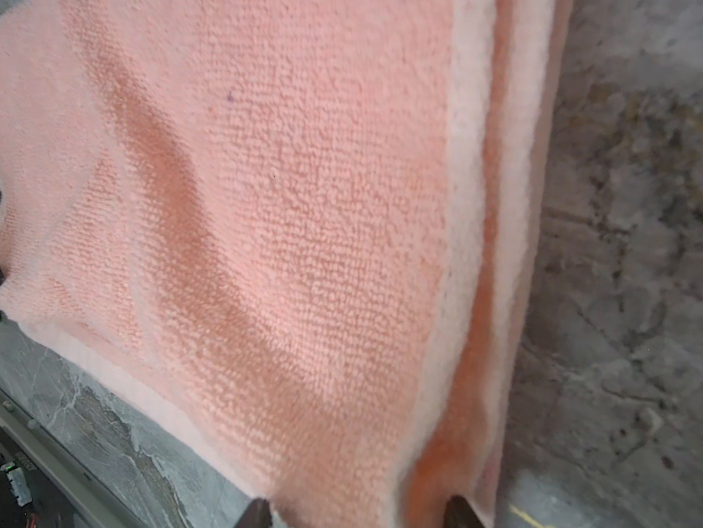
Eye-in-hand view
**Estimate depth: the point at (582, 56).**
Approximately 8.8 cm.

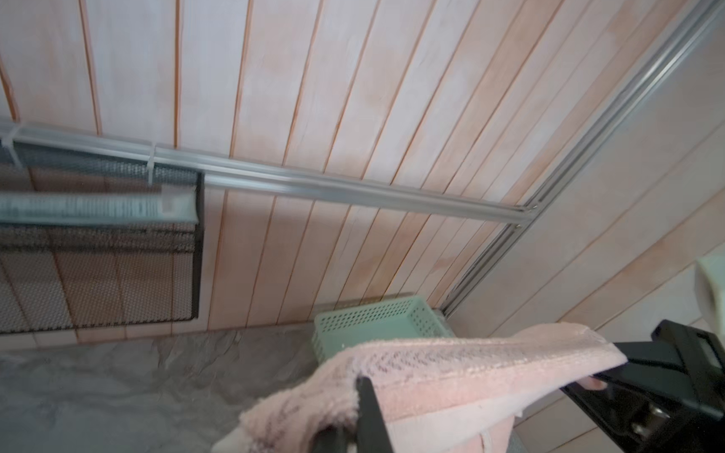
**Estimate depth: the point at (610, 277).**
Approximately 62.0 cm.

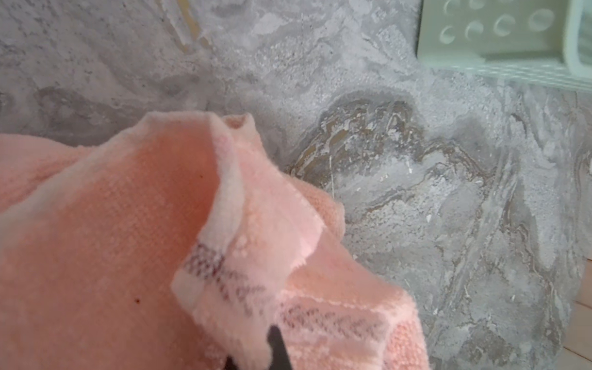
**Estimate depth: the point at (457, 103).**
Approximately 25.7 cm.

